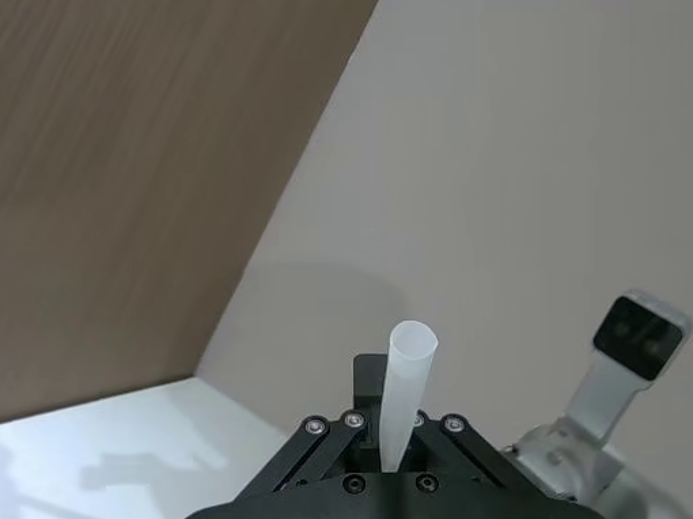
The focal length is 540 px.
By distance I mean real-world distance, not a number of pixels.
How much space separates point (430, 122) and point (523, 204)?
0.164 m

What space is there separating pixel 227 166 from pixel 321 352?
0.951ft

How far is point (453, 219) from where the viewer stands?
704 mm

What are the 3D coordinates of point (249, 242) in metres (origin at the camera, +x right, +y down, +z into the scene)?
(-0.145, -0.026, 0.805)

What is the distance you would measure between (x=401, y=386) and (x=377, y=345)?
0.606 metres

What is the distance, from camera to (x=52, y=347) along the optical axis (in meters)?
0.530

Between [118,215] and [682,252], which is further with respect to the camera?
[682,252]

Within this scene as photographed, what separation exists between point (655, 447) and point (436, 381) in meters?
0.270

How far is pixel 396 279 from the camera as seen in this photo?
732mm

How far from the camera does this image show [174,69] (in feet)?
1.590

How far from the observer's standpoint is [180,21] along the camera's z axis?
0.459 m

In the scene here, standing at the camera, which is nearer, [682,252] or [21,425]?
[21,425]

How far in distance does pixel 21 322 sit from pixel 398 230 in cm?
44.9

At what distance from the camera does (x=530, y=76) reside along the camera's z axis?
0.665m

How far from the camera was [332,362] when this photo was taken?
75.6 centimetres

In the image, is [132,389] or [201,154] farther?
[132,389]

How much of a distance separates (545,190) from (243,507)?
62.1 centimetres

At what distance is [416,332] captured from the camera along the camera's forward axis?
13.6 centimetres

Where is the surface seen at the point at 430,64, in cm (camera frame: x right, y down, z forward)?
(11.2, -26.0, 70.6)

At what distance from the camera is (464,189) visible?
698mm

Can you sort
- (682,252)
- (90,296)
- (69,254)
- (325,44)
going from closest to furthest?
1. (69,254)
2. (90,296)
3. (682,252)
4. (325,44)

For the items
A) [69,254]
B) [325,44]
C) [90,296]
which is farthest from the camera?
[325,44]

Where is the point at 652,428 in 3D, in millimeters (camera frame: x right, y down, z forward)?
(366, 202, 628)
